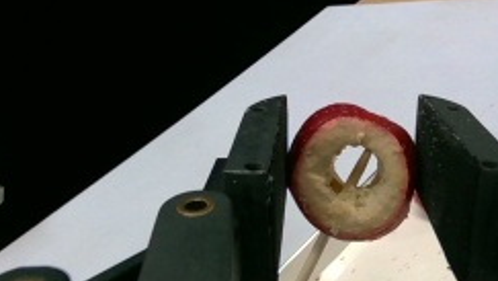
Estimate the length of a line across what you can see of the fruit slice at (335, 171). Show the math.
Real size ~ 2.3 cm
Edges: (292, 171), (412, 171)
Size in pixels = 412 - 292 = 120 px
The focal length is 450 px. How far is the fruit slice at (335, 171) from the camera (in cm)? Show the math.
Distance = focal length * real size / size in pixels = 450 * 2.3 / 120 = 8.6 cm
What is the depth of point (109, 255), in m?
0.35
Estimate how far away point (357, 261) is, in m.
0.23
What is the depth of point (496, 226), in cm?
7.3
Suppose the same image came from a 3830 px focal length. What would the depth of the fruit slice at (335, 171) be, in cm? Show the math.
Distance = focal length * real size / size in pixels = 3830 * 2.3 / 120 = 73.4 cm
